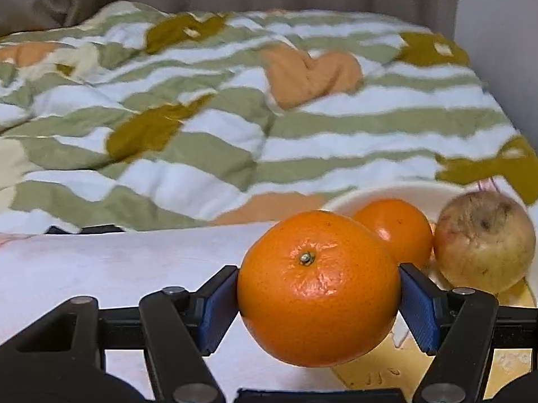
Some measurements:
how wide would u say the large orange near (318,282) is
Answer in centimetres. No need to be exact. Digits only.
5
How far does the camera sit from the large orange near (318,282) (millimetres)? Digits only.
123
